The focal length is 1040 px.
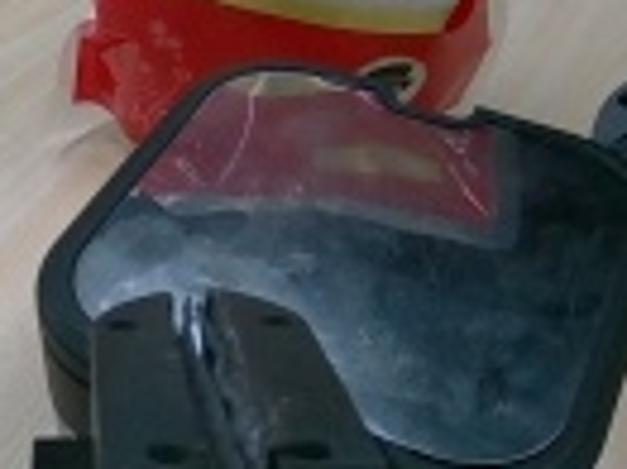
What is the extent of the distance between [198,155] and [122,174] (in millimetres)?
11

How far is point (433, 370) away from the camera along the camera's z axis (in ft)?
0.362

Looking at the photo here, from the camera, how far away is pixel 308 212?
13.6 cm

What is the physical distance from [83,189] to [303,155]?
0.142 m

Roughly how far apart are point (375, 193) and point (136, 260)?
1.31 inches

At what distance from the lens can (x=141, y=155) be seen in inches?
5.98

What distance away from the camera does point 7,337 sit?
0.237m

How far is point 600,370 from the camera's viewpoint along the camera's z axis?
114 millimetres

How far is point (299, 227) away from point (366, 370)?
0.095ft

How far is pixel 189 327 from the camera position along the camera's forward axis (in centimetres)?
11.0

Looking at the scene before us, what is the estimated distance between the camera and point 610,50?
0.355 metres

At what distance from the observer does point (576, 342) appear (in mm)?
115

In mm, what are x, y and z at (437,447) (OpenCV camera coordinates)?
(11, 21, 103)

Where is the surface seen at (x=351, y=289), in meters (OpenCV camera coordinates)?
(0.004, 0.006, 0.120)

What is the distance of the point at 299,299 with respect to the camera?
0.119m

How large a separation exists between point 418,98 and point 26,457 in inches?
5.08

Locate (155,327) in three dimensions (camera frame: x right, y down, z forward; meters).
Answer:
(-0.016, 0.009, 0.103)
